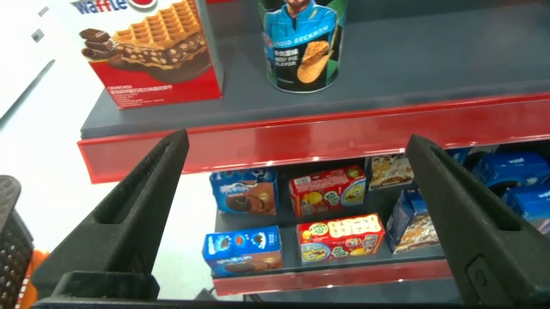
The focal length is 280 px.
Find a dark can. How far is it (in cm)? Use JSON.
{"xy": [302, 22], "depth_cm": 19.9}
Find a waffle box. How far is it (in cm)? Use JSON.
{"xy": [342, 237], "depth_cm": 48.2}
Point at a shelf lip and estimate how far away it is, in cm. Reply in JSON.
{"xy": [426, 269], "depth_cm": 52.6}
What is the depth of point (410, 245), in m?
0.513
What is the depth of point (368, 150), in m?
0.241
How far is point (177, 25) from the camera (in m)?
0.199
